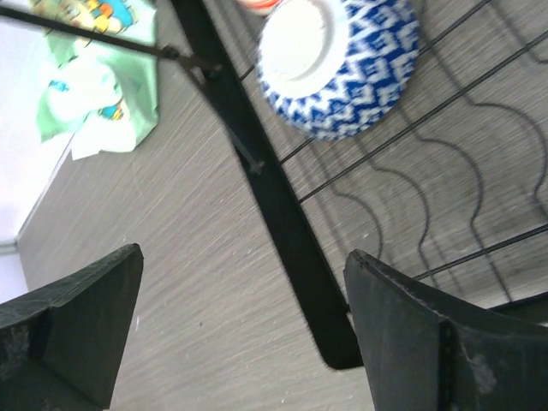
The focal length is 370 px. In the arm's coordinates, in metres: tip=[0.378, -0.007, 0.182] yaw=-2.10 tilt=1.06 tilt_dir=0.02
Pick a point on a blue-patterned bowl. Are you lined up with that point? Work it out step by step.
Blue-patterned bowl: at (337, 46)
Going straight down, the gripper lands at: (399, 229)
Offset right in the picture ≈ -0.010 m
Offset up in the picture ≈ 0.115 m
Picture right, in the arm's axes = (cos(yaw), sin(yaw)) = (cos(-2.10), sin(-2.10)) = (-0.505, -0.863)
Picture up, in the arm's axes = (-sin(yaw), cos(yaw)) = (0.863, -0.505)
Move = offset right × picture right + offset up × picture up = -0.010 × (-0.505, -0.863) + 0.115 × (0.863, -0.505) = (0.104, -0.049) m
Target = tip + move = (0.378, -0.007) + (0.104, -0.049) = (0.482, -0.056) m
Distance to move = √(0.104² + (-0.049)²) = 0.115 m
Lined up (within 0.02 m)? 0.115 ≥ 0.02, so no
